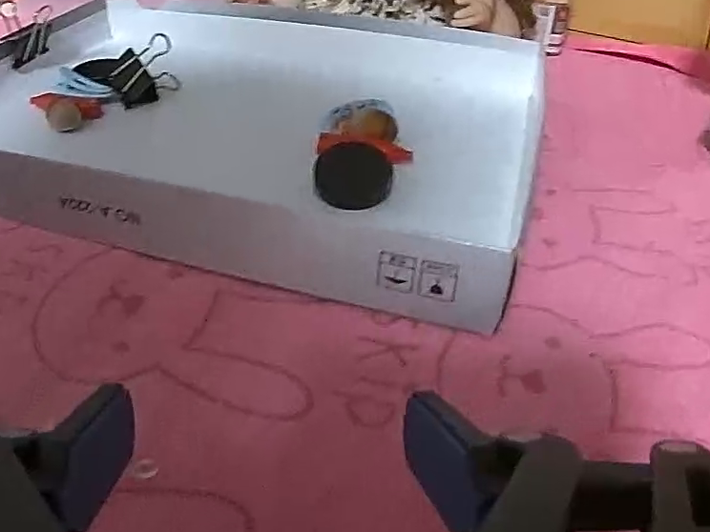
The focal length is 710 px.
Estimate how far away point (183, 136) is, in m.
0.355
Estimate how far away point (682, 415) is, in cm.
19.7
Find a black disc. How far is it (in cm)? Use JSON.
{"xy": [355, 174], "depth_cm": 30.2}
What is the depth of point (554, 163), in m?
0.338
